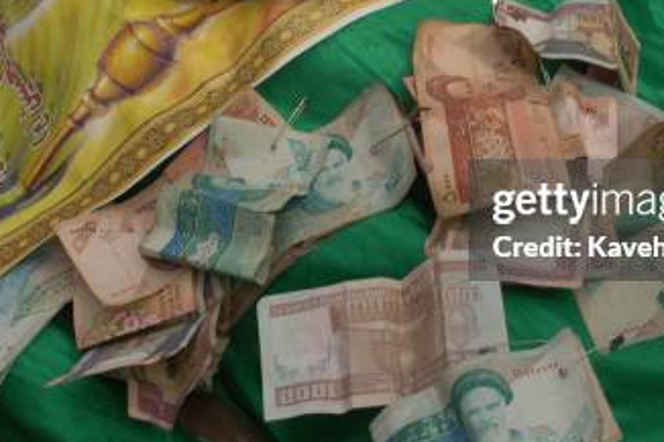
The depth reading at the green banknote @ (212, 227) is 1062 millimeters.
